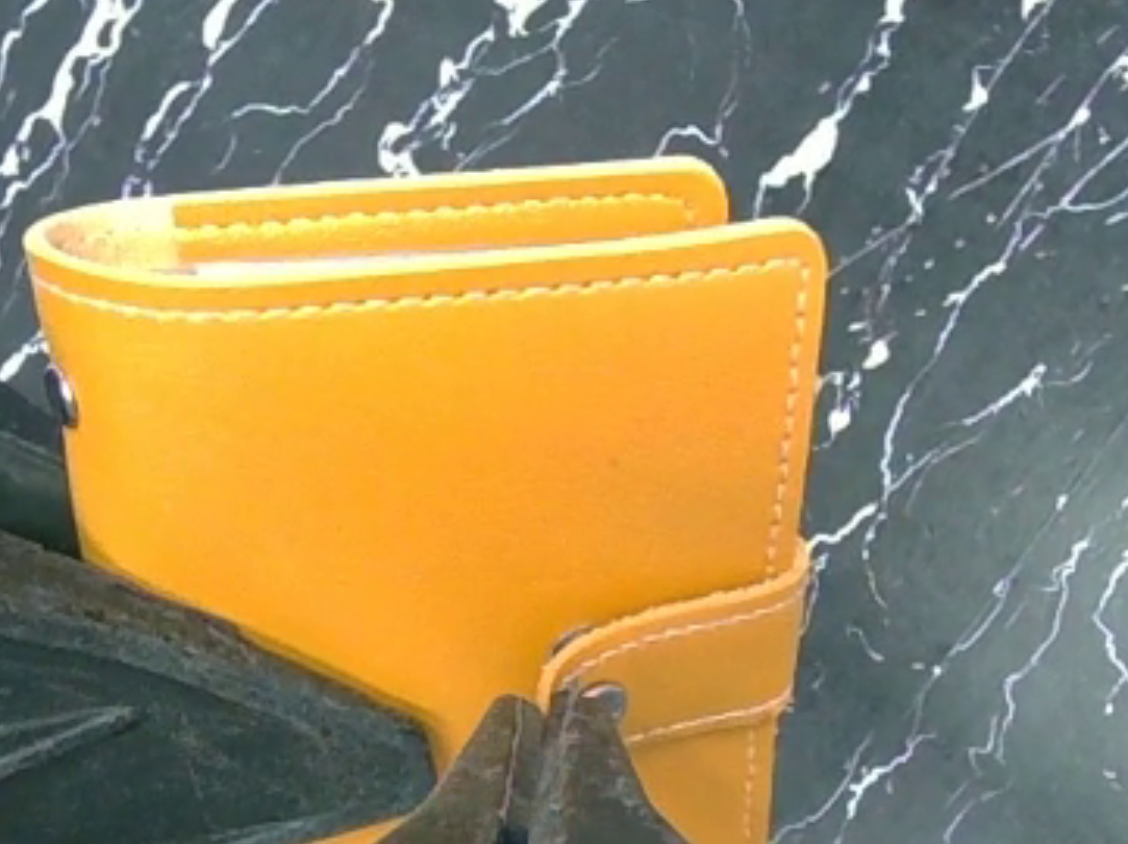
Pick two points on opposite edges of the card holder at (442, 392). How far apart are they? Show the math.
True size ~ 7.7 cm
Edges: (74, 490), (798, 532)
Apparent size = sqrt((798 - 74)**2 + (532 - 490)**2) = 725 px
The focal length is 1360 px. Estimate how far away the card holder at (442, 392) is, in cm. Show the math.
Distance from the camera = focal length * true size / apparent size = 1360 * 7.7 / 725 = 14.4 cm
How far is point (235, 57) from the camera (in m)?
0.507
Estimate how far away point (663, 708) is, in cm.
15.9
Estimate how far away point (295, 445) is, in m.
0.134
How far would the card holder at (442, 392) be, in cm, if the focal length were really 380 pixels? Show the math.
Distance from the camera = focal length * true size / apparent size = 380 * 7.7 / 725 = 4.0 cm
